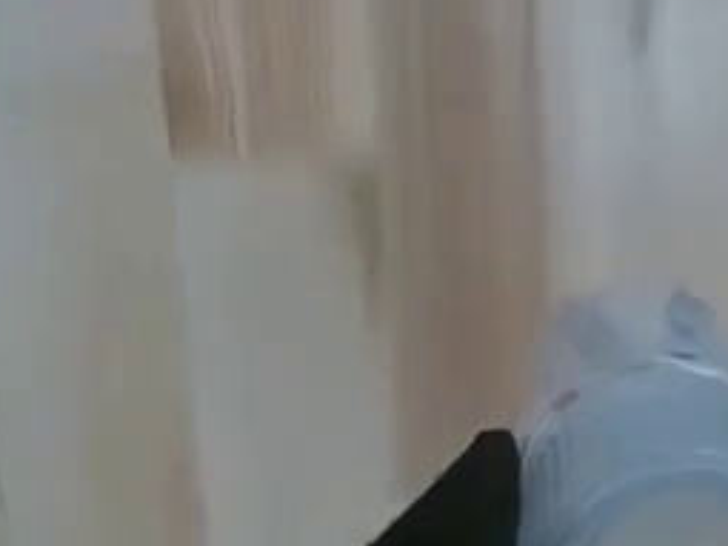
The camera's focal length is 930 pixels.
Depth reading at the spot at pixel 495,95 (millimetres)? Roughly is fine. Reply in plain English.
About 210 mm from the camera.

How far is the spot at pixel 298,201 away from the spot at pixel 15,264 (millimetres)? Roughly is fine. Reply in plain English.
approx 64 mm

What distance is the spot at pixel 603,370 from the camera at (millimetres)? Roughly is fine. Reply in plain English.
94 mm from the camera.

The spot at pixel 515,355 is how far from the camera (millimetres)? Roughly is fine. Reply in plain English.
215 mm from the camera.

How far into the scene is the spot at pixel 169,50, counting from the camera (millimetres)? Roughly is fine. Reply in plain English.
Approximately 217 mm.

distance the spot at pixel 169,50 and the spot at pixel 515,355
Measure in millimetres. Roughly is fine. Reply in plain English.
My estimate is 102 mm.

